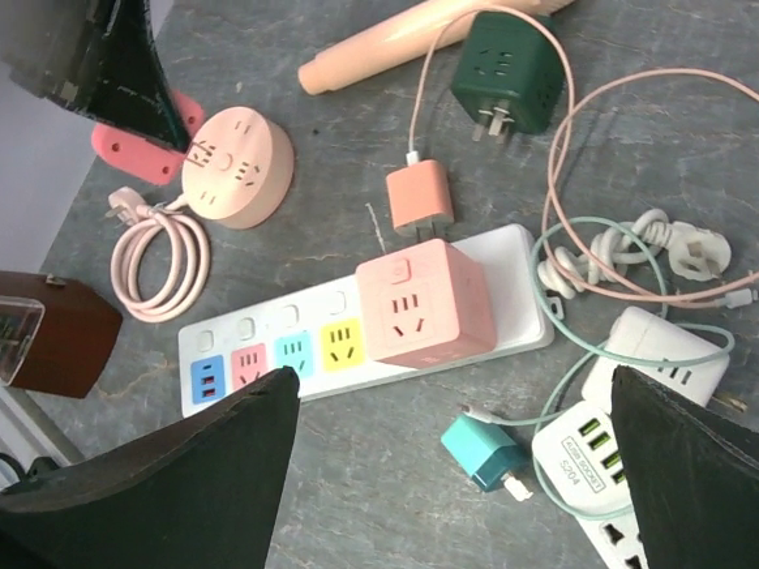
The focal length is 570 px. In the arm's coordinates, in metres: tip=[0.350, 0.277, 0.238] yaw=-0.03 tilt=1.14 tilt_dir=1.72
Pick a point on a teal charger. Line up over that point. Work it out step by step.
Teal charger: at (483, 450)
Spot straight below the gripper: (584, 412)
Error right in the picture ≈ -0.059 m
Error up in the picture ≈ -0.021 m
Picture right, in the arm's axes = (cos(yaw), sin(yaw)) = (cos(-0.03), sin(-0.03)) = (1.000, -0.030)
Picture up, in the arm's axes = (-sin(yaw), cos(yaw)) = (0.030, 1.000)
Move = error right × picture right + error up × picture up = -0.059 × (1.000, -0.030) + (-0.021) × (0.030, 1.000) = (-0.060, -0.019) m
New position = tip + move = (0.350, 0.277) + (-0.060, -0.019) = (0.290, 0.258) m
Length of the move = √((-0.060)² + (-0.019)²) = 0.063 m
Already lined up (within 0.02 m)? 0.063 ≥ 0.02, so no
